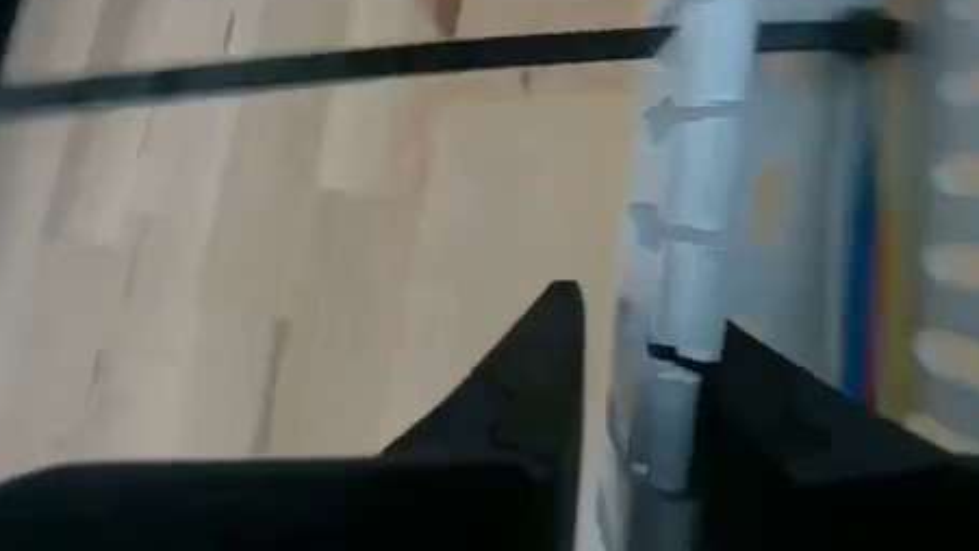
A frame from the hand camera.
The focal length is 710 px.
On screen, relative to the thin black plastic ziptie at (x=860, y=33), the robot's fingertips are lower.
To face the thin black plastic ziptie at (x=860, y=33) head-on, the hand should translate 72mm to the right and 30mm up.
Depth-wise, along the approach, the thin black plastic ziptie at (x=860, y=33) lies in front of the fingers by 100mm.
